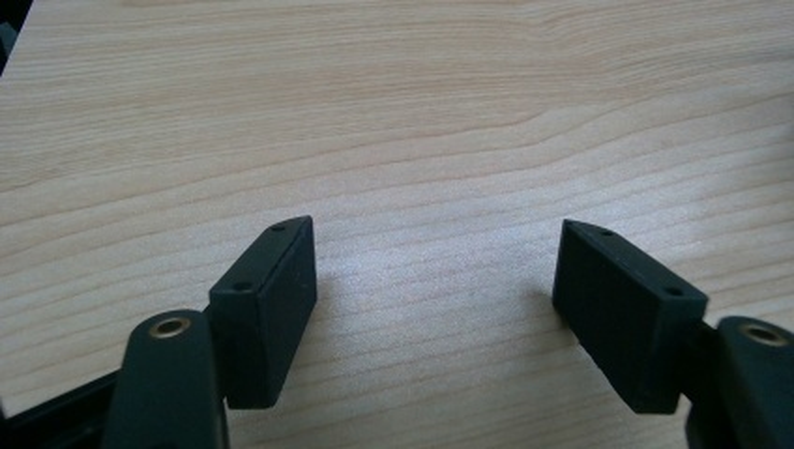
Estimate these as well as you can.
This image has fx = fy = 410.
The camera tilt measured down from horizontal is 61 degrees.
